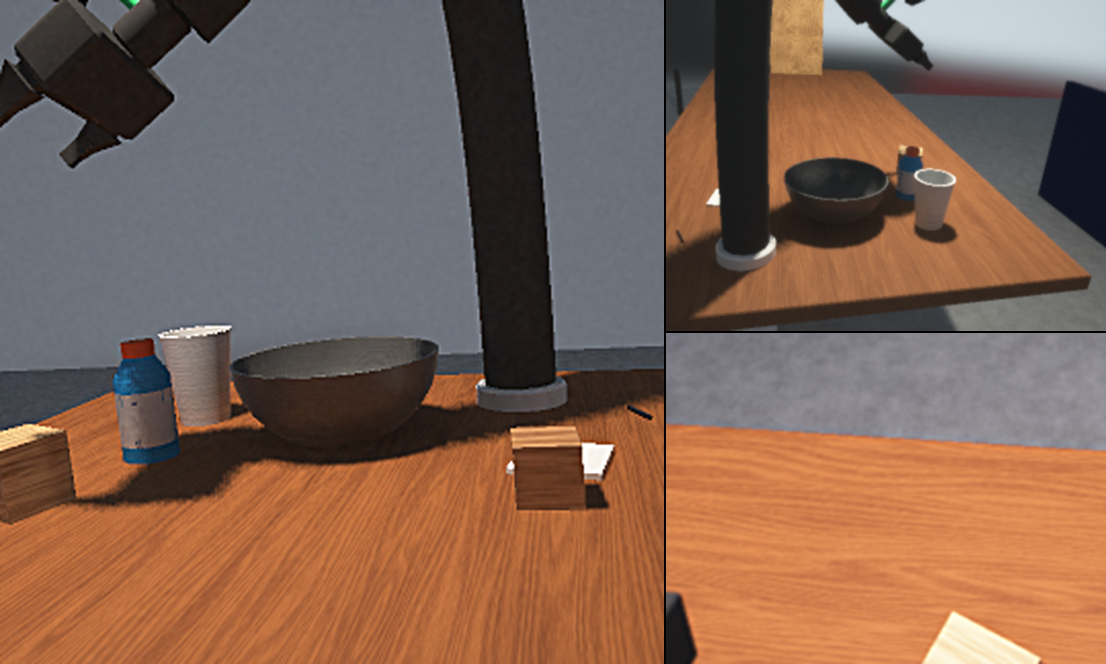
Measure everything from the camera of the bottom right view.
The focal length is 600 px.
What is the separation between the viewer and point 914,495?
1.486ft

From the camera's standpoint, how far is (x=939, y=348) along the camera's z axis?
5.003 ft

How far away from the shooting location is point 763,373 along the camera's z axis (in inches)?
65.02

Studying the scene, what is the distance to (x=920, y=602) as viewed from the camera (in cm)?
41.4

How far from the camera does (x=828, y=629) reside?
42.6cm

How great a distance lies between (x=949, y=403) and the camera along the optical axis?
144.2 cm

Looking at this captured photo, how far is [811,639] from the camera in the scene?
1.399 ft

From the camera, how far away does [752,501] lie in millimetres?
493

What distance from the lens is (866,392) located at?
152.8cm
